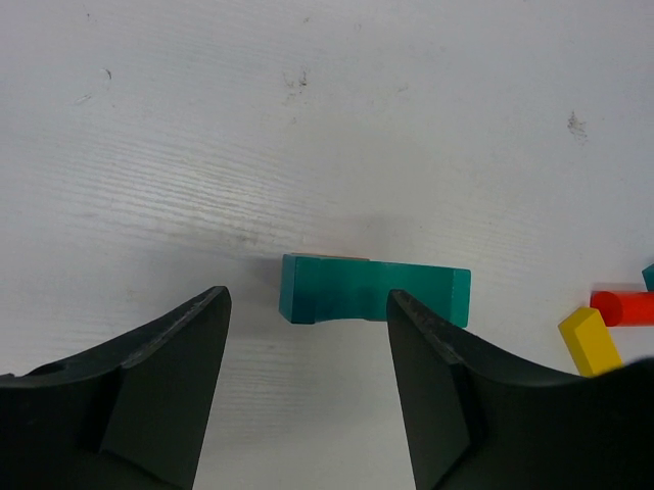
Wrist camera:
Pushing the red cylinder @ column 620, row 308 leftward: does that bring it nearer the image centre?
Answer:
Yes.
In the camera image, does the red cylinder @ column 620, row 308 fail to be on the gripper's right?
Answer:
No.
